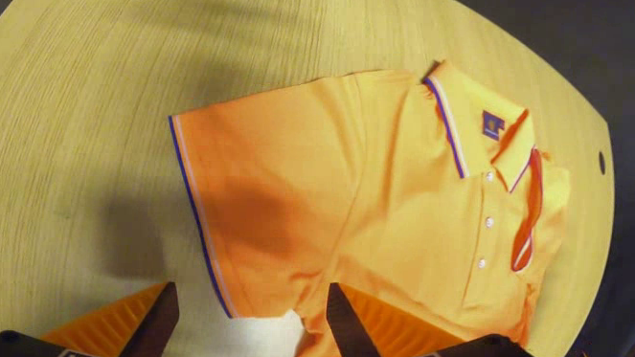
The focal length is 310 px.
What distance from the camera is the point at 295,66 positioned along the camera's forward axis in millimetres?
224

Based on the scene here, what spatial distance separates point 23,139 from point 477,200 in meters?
0.379

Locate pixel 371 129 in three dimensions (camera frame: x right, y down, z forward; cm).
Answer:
(4.3, -4.2, 23.4)

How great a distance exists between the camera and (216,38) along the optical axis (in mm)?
203

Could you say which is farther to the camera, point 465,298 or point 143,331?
point 465,298

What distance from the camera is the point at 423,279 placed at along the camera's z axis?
0.755 feet

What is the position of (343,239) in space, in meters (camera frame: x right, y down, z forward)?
(0.019, 0.049, 0.212)

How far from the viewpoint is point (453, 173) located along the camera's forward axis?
10.10 inches

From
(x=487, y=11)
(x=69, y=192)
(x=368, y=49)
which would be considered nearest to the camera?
(x=69, y=192)

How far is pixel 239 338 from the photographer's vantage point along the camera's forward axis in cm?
17.7

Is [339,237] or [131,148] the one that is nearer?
[131,148]

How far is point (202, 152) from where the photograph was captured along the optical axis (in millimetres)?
186

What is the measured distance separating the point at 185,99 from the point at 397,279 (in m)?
0.217

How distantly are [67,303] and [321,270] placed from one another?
0.578ft

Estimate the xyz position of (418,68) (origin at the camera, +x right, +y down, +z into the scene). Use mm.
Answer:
(104, -119, 275)

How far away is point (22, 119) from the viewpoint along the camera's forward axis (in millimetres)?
136

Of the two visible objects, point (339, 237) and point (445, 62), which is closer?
point (339, 237)

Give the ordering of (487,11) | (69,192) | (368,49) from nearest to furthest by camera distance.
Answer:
(69,192), (368,49), (487,11)

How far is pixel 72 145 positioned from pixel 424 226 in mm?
269

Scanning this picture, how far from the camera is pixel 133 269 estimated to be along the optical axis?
0.158m

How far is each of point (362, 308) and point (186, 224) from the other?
4.69 inches

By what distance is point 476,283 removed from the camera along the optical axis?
255mm

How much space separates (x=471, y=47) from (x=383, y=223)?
28.5 cm
